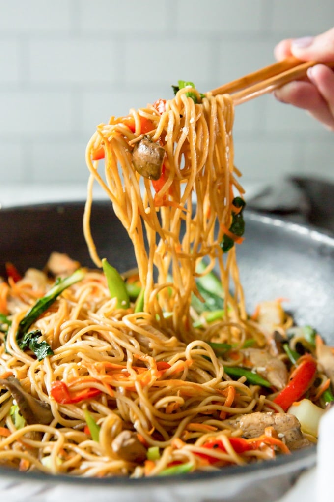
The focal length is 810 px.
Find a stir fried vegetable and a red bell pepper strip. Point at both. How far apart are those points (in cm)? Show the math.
Stir fried vegetable: pixel (235, 226), depth ~ 63.6 cm
Red bell pepper strip: pixel (241, 446), depth ~ 51.3 cm
Difference in the image plane ~ 14.3 cm
Depth difference = 63.6 - 51.3 = 12.3 cm
Straight-line distance = sqrt(difference in the image plane**2 + depth difference**2) = sqrt(14.3**2 + 12.3**2) = 18.9 cm
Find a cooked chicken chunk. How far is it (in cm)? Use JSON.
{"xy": [275, 422], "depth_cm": 54.2}
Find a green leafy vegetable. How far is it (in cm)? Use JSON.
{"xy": [38, 311], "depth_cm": 64.2}
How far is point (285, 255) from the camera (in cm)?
75.3
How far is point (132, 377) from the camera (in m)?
0.550
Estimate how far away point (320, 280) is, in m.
0.721
